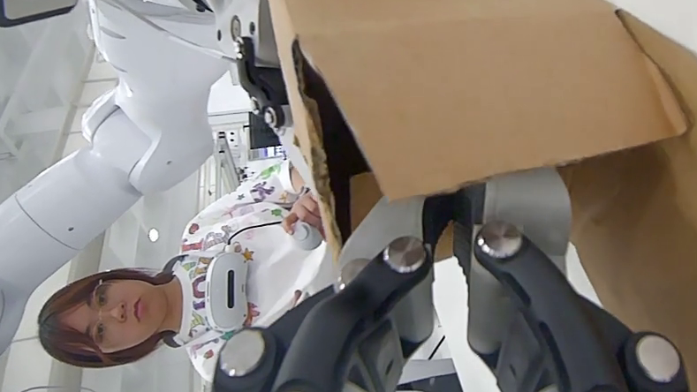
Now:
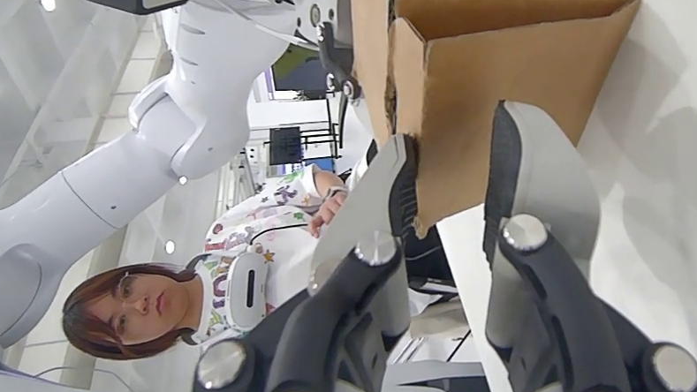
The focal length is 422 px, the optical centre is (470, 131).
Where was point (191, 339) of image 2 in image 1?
[173, 341]
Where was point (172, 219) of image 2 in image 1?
[156, 208]
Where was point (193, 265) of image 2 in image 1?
[171, 266]
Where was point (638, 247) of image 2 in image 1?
hidden
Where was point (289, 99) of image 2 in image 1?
hidden
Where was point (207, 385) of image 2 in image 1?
on the gripper
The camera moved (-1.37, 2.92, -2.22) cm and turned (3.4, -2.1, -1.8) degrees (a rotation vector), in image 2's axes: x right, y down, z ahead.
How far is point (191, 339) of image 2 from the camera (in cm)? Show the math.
In image 1: (173, 341)
Lens distortion: too large to triangulate
Depth by eye ≈ 85.5 cm
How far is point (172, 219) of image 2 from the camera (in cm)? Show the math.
In image 1: (156, 208)
Lens distortion: too large to triangulate
Depth by eye ≈ 472.6 cm
